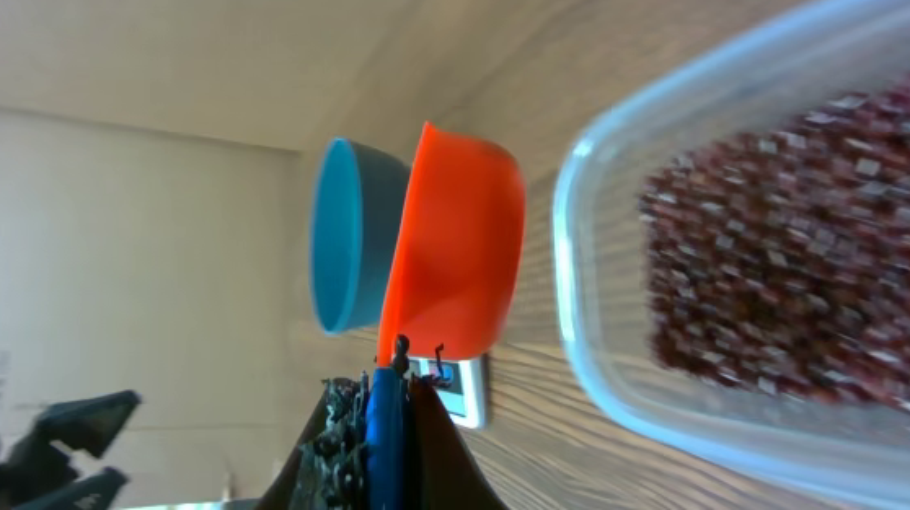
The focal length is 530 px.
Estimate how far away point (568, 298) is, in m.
0.211
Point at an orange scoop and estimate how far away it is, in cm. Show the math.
Pixel: (459, 246)
Endpoints: (439, 343), (481, 140)
Size in the image = √((481 − 439)² + (343 − 140)²) = 207 px
Physical size ≈ 5.2 cm
Distance from the camera = focal length × physical size ÷ size in the image = 530 × 5.2 ÷ 207 = 13.3 cm
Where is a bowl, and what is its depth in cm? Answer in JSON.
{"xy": [843, 452], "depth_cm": 12.7}
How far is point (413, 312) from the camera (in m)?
0.121
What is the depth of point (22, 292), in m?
0.996
